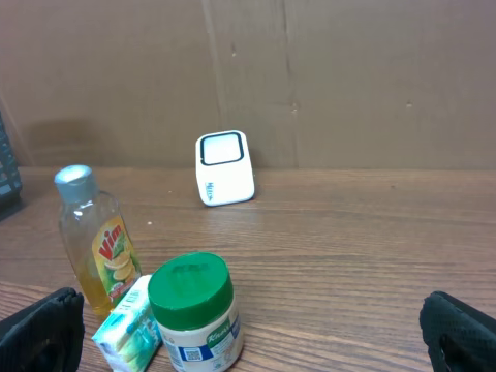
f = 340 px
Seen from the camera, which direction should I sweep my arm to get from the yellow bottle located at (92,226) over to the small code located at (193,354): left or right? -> right
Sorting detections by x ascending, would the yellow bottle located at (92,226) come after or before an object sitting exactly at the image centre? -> before
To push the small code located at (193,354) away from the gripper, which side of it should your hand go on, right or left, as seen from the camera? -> right
